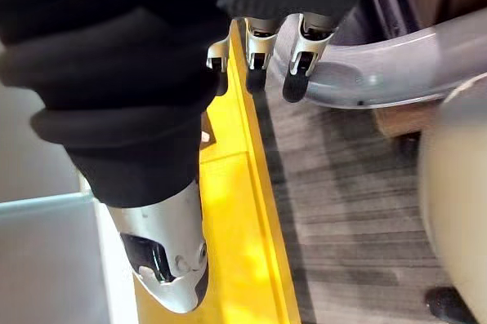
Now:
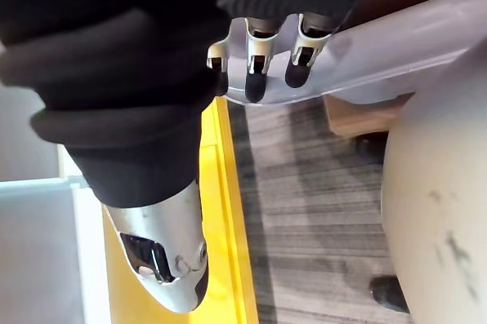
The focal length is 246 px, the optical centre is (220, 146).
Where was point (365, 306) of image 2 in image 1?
[421, 321]
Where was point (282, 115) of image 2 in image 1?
[312, 116]
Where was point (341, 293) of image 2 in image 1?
[391, 307]
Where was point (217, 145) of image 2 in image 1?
[248, 152]
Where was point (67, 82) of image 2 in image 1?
on the gripper
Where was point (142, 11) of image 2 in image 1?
on the gripper
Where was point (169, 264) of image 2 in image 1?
on the gripper
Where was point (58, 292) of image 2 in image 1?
[82, 311]
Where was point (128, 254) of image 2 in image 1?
on the gripper
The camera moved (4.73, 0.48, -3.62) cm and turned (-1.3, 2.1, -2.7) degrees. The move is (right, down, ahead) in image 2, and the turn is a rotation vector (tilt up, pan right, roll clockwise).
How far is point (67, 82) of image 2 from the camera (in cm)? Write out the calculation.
Same point in image 1: it moves with the camera, so can't triangulate
Estimated depth ≈ 4.8 cm
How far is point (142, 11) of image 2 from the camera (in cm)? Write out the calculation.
Same point in image 1: it moves with the camera, so can't triangulate
Estimated depth ≈ 4.3 cm
